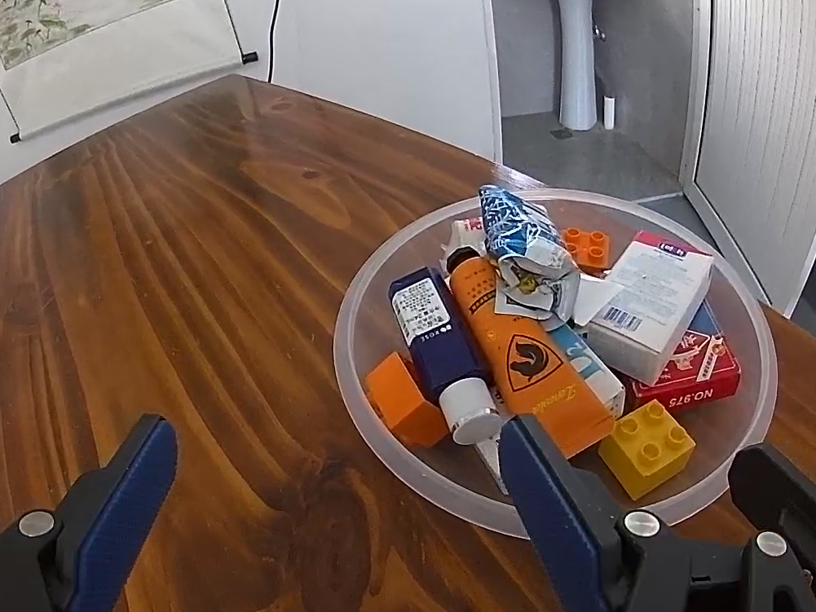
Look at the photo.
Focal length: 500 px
> If the red card box near [689, 377] were pushed directly away from the centre of the photo, which way would it move in the image, left or right?
right
> To tow the white box near [652, 298] toward the nearer side edge of the picture, do you pull it left?
no
> To help someone find the orange tube near [522, 363], should I tell them to look left of the yellow toy brick near [646, 446] in the image?
yes
> Seen from the camera, does reaching the yellow toy brick near [646, 446] from its left put the hand between the crumpled blue-white wrapper near [522, 233] and the yellow toy brick near [646, 446]?
yes
